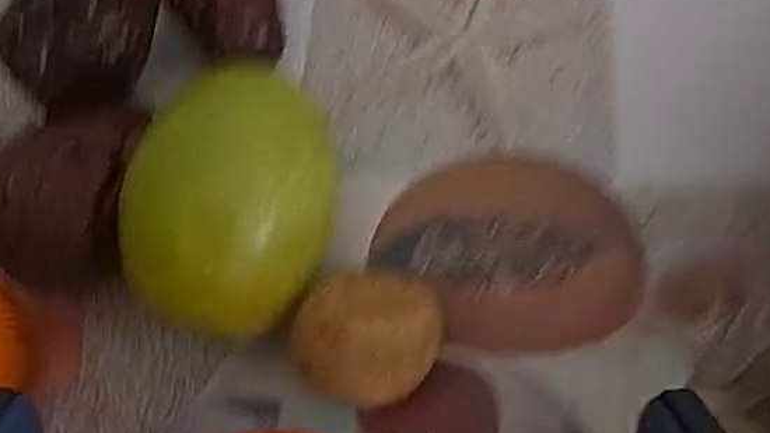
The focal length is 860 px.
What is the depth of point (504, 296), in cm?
15.3
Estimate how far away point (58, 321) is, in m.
0.173
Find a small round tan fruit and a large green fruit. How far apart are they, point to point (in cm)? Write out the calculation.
Small round tan fruit: at (363, 334), depth ≈ 13.5 cm
Large green fruit: at (231, 182), depth ≈ 13.8 cm
Offset in the image plane ≈ 3.2 cm
Depth offset = 13.8 − 13.5 = 0.3 cm
Distance = √(offset in the image plane² + depth offset²) = √(3.2² + 0.3²) = 3.2 cm
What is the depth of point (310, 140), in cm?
14.6
